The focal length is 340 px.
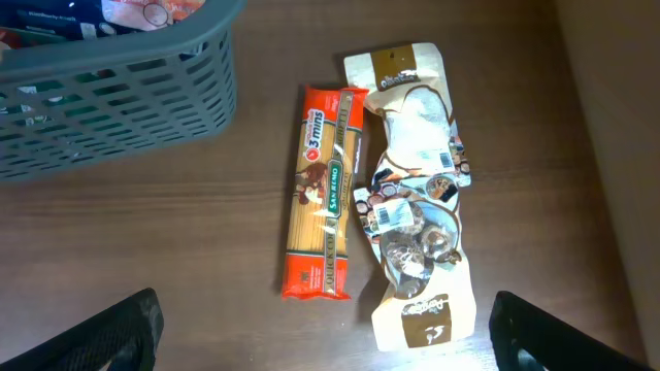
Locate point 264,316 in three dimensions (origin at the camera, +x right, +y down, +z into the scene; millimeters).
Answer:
(-83, 175, 443)

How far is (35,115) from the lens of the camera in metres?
0.270

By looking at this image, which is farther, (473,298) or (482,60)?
(482,60)

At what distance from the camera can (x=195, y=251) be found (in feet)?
1.470

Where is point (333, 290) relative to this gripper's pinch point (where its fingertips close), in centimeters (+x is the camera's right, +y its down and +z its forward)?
(0.9, 9.8, 32.8)

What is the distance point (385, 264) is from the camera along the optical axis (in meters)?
0.446

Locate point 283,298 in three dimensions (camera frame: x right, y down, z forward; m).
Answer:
(-0.059, 0.153, 0.450)

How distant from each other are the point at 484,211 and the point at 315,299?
11.25 inches

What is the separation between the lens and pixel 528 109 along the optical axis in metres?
0.554

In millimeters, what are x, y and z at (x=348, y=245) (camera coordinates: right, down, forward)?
(30, 86, 474)

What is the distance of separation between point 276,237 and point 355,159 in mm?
156

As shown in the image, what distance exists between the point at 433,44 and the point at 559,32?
25.8cm

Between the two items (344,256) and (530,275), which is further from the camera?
(530,275)

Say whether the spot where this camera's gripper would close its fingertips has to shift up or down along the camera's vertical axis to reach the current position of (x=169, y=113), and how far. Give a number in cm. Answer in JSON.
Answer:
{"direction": "up", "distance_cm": 10.8}

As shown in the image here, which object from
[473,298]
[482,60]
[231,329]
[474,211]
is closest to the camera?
[231,329]

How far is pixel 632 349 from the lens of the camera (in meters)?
0.495

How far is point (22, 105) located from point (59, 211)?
0.803ft

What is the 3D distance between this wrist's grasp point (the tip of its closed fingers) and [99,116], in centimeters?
31.3

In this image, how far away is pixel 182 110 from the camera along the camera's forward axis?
34.0 cm

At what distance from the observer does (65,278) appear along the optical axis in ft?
1.388

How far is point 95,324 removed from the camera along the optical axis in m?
0.071

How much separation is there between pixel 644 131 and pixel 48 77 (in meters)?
0.672

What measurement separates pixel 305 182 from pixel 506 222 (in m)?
0.316

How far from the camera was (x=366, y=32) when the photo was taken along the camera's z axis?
1.788 feet

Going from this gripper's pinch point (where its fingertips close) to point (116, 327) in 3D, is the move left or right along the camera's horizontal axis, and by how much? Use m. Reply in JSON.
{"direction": "left", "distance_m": 0.048}

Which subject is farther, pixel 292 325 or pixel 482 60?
pixel 482 60

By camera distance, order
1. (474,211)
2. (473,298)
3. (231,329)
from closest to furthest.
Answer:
(231,329)
(473,298)
(474,211)
